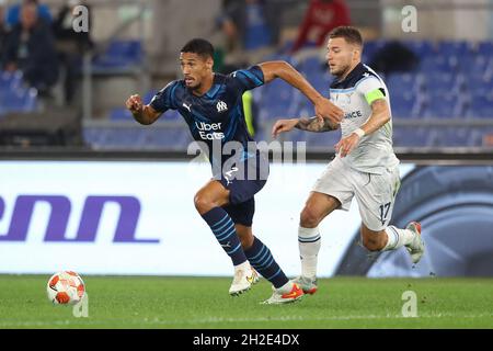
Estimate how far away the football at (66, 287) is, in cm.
931.2
